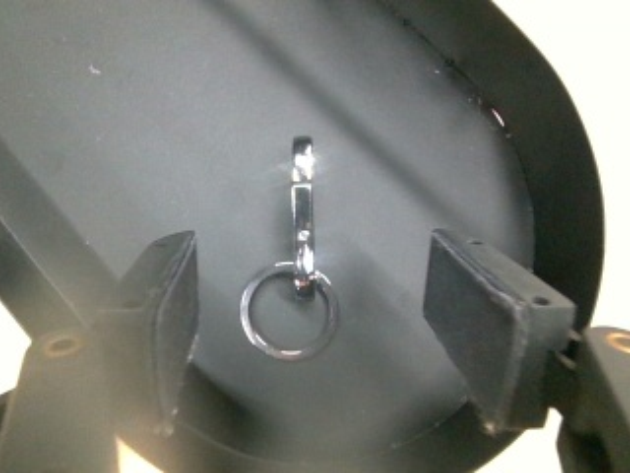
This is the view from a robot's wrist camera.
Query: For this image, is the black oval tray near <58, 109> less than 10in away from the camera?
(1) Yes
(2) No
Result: (1) Yes
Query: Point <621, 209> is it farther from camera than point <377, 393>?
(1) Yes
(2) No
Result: (1) Yes
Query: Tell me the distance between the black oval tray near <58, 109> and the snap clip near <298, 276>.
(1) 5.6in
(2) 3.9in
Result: (2) 3.9in
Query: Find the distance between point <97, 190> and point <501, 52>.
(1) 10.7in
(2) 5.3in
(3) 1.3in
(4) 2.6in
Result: (2) 5.3in
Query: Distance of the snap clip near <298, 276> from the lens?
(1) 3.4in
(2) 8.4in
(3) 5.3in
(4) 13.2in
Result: (3) 5.3in
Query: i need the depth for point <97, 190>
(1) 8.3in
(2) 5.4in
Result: (2) 5.4in
